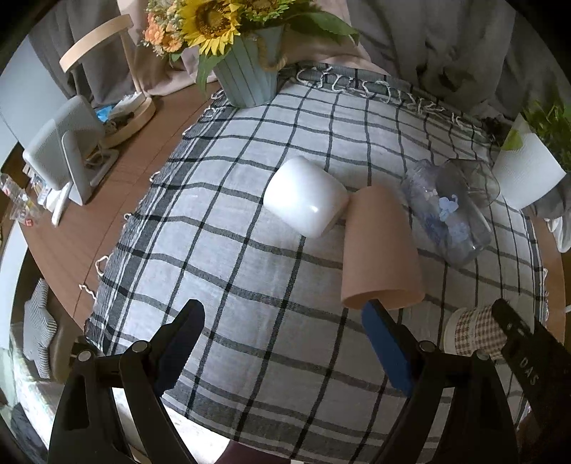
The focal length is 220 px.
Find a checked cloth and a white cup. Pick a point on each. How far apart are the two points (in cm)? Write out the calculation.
Checked cloth: pixel (284, 374), depth ≈ 17.9 cm
White cup: pixel (306, 197), depth ≈ 19.1 cm
Difference across the image ≈ 16.5 cm
Depth difference = 19.1 − 17.9 = 1.2 cm
Distance = √(difference across the image² + depth difference²) = √(16.5² + 1.2²) = 16.5 cm
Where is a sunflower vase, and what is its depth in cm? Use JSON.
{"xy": [246, 74], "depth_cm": 28.5}
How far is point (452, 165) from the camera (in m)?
0.213
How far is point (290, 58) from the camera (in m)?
0.348
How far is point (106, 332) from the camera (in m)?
0.196
